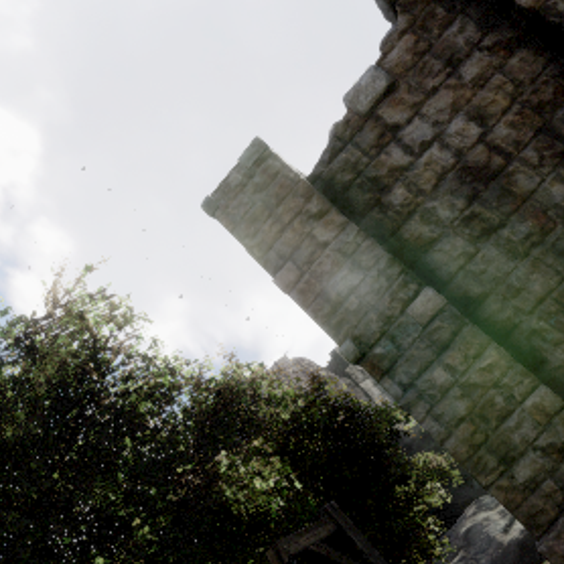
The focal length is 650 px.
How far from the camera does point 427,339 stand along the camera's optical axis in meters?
8.05

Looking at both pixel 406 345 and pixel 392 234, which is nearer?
pixel 406 345

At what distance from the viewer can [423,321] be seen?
316 inches

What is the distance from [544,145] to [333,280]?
10.1ft

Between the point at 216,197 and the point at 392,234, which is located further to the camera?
the point at 216,197

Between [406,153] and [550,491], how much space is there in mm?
4421

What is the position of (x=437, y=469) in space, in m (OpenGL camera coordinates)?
(6.40, -7.68, -28.08)

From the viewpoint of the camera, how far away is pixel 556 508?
23.8 feet

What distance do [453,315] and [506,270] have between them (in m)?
0.86

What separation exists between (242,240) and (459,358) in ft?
11.1

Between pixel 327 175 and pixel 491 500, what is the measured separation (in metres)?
29.5

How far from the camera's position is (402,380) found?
26.5 feet

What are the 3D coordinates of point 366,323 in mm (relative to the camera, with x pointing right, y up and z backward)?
(1055, -493, -8370)

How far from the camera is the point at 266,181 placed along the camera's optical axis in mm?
9342

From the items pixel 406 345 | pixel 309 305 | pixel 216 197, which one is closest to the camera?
pixel 406 345

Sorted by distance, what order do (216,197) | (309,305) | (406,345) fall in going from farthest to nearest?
1. (216,197)
2. (309,305)
3. (406,345)

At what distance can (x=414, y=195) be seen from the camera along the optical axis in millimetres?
8681

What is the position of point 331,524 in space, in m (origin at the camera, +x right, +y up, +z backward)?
(0.53, -2.62, -7.34)

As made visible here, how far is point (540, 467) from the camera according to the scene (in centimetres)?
737

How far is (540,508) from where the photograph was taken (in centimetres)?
731

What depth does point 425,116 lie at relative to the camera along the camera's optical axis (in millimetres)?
8817

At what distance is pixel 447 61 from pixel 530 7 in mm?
1182
